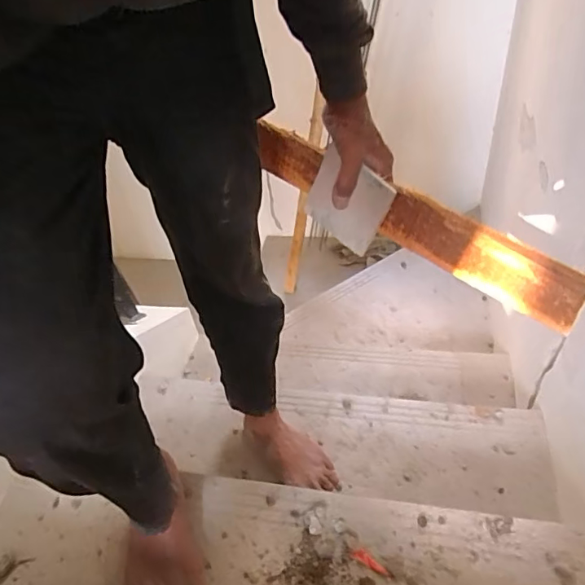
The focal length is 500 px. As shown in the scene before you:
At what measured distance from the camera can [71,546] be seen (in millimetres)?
667

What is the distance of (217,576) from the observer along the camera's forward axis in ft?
2.02

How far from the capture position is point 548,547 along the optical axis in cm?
58.2

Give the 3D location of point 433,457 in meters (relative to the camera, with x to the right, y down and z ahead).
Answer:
(0.255, 0.300, 0.875)

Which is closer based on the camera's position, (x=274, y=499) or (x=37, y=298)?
(x=37, y=298)

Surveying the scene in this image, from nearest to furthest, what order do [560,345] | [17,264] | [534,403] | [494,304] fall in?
[17,264]
[560,345]
[534,403]
[494,304]

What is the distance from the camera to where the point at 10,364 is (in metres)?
0.29

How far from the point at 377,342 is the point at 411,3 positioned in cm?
104.2

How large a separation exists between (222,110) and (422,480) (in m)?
0.69

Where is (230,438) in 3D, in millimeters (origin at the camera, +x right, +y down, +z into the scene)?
(-120, 288, 959)

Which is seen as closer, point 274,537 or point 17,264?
point 17,264

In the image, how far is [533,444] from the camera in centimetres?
86.1

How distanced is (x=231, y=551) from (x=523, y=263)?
1.650 feet

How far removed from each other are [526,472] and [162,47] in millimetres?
824

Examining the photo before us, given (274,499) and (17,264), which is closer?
(17,264)

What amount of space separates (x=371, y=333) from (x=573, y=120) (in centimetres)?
85.0

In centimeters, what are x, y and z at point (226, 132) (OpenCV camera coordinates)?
(-6.5, -15.6, 50.1)

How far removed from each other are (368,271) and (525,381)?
813 mm

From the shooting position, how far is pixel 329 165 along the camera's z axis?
2.027 feet

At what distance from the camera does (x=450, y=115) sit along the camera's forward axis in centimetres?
168.9

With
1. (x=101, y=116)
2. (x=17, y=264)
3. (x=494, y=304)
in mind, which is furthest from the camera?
(x=494, y=304)

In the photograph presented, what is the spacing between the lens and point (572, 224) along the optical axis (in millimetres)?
844

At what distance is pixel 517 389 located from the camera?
1129 mm
